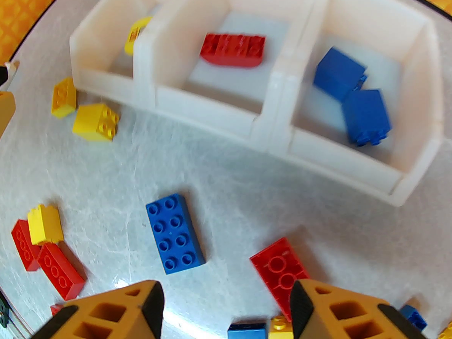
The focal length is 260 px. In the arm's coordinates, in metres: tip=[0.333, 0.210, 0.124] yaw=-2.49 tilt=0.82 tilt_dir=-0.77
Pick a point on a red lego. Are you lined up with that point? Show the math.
Red lego: at (278, 265)
Where the gripper would land if it went straight down: (246, 262)
Offset right in the picture ≈ 0.026 m
Offset up in the picture ≈ -0.002 m
Picture right, in the arm's axes = (cos(yaw), sin(yaw)) = (cos(-2.49), sin(-2.49)) = (-0.795, -0.606)
Picture up, in the arm's axes = (-sin(yaw), cos(yaw)) = (0.606, -0.795)
Move = offset right × picture right + offset up × picture up = 0.026 × (-0.795, -0.606) + (-0.002) × (0.606, -0.795) = (-0.022, -0.014) m
Target = tip + move = (0.333, 0.210) + (-0.022, -0.014) = (0.311, 0.196) m
Distance to move = √((-0.022)² + (-0.014)²) = 0.026 m
Lined up (within 0.02 m)? 0.026 ≥ 0.02, so no
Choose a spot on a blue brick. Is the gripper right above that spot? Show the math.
Blue brick: at (178, 247)
Where the gripper would land if it went straight down: (246, 262)
Offset right in the picture ≈ -0.054 m
Offset up in the picture ≈ 0.012 m
Picture right, in the arm's axes = (cos(yaw), sin(yaw)) = (cos(-2.49), sin(-2.49)) = (-0.795, -0.606)
Picture up, in the arm's axes = (-sin(yaw), cos(yaw)) = (0.606, -0.795)
Move = offset right × picture right + offset up × picture up = -0.054 × (-0.795, -0.606) + 0.012 × (0.606, -0.795) = (0.050, 0.023) m
Target = tip + move = (0.333, 0.210) + (0.050, 0.023) = (0.383, 0.233) m
Distance to move = √(0.050² + 0.023²) = 0.055 m
Lined up (within 0.02 m)? 0.055 ≥ 0.02, so no
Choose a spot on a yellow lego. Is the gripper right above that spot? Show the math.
Yellow lego: at (44, 221)
Where the gripper would land if it went straight down: (246, 262)
Offset right in the picture ≈ -0.216 m
Offset up in the picture ≈ 0.025 m
Picture right, in the arm's axes = (cos(yaw), sin(yaw)) = (cos(-2.49), sin(-2.49)) = (-0.795, -0.606)
Picture up, in the arm's axes = (-sin(yaw), cos(yaw)) = (0.606, -0.795)
Move = offset right × picture right + offset up × picture up = -0.216 × (-0.795, -0.606) + 0.025 × (0.606, -0.795) = (0.187, 0.111) m
Target = tip + move = (0.333, 0.210) + (0.187, 0.111) = (0.520, 0.321) m
Distance to move = √(0.187² + 0.111²) = 0.217 m
Lined up (within 0.02 m)? 0.217 ≥ 0.02, so no
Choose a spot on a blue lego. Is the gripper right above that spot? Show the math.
Blue lego: at (339, 75)
Where the gripper would land if it went straight down: (246, 262)
Offset right in the picture ≈ 0.091 m
Offset up in the picture ≈ 0.146 m
Picture right, in the arm's axes = (cos(yaw), sin(yaw)) = (cos(-2.49), sin(-2.49)) = (-0.795, -0.606)
Picture up, in the arm's axes = (-sin(yaw), cos(yaw)) = (0.606, -0.795)
Move = offset right × picture right + offset up × picture up = 0.091 × (-0.795, -0.606) + 0.146 × (0.606, -0.795) = (0.016, -0.171) m
Target = tip + move = (0.333, 0.210) + (0.016, -0.171) = (0.349, 0.039) m
Distance to move = √(0.016² + (-0.171)²) = 0.172 m
Lined up (within 0.02 m)? 0.172 ≥ 0.02, so no
